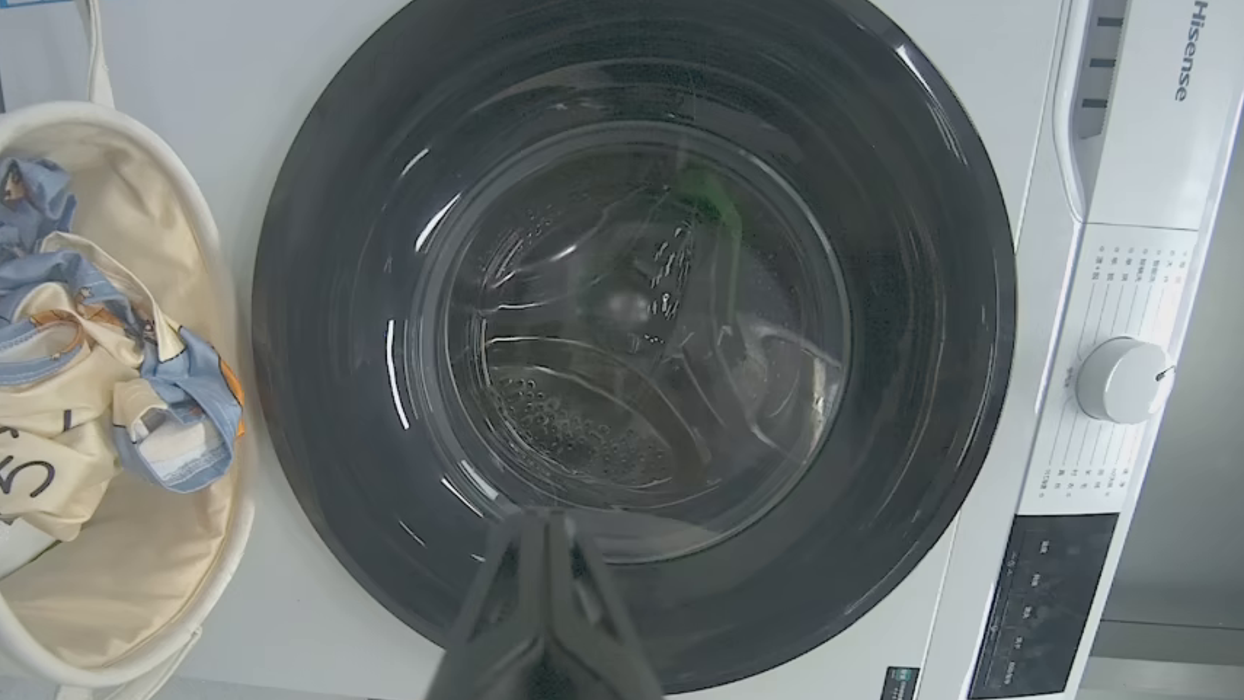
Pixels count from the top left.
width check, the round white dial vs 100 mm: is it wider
No
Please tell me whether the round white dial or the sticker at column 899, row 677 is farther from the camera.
The sticker
